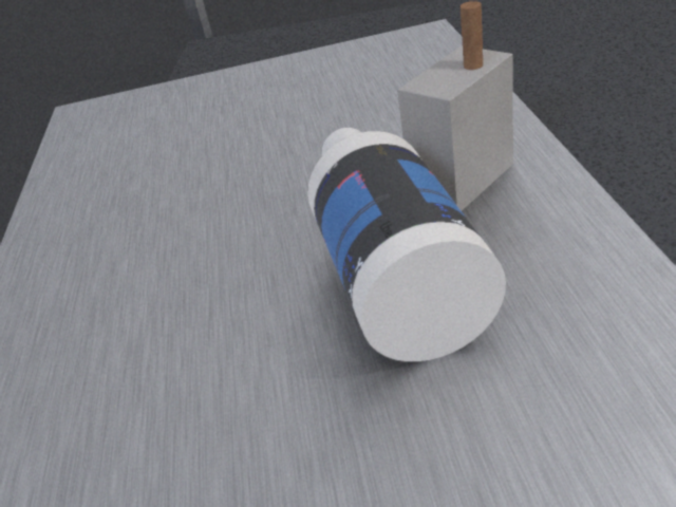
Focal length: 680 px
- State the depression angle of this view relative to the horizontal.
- 37°.
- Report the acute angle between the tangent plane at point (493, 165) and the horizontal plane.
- 90°.
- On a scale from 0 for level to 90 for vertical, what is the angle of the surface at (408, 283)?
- 90°.
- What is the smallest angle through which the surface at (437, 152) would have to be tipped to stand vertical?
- 0°.
